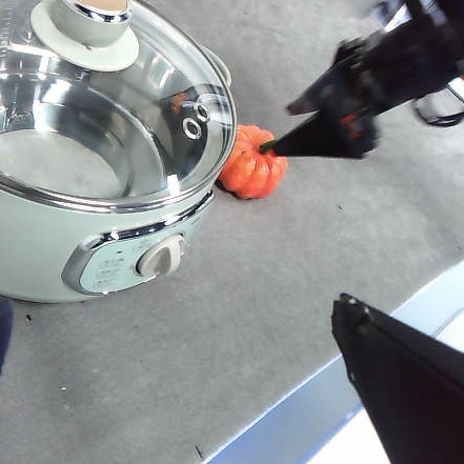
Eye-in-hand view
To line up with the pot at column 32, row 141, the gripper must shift left.
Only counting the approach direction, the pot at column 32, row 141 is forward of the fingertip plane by 33 cm.
